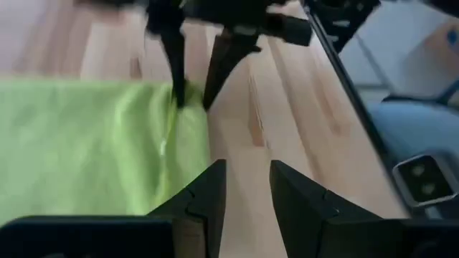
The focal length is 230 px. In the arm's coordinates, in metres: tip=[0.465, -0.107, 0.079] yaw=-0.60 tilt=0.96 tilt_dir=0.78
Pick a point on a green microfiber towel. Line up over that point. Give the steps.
Green microfiber towel: at (104, 150)
Where the gripper would land: (213, 218)
Offset right in the image ≈ -0.093 m
Offset up in the image ≈ 0.047 m
Image right, in the arm's axes = (cos(yaw), sin(yaw)) = (cos(-0.60), sin(-0.60)) = (0.825, -0.565)
Image up, in the arm's axes = (-sin(yaw), cos(yaw)) = (0.565, 0.825)
Move = offset right × image right + offset up × image up = -0.093 × (0.825, -0.565) + 0.047 × (0.565, 0.825) = (-0.050, 0.091) m
New position = tip + move = (0.465, -0.107) + (-0.050, 0.091) = (0.415, -0.016) m
Distance to move = √((-0.050)² + 0.091²) = 0.104 m
Already lined up (within 0.02 m)? 0.104 ≥ 0.02, so no
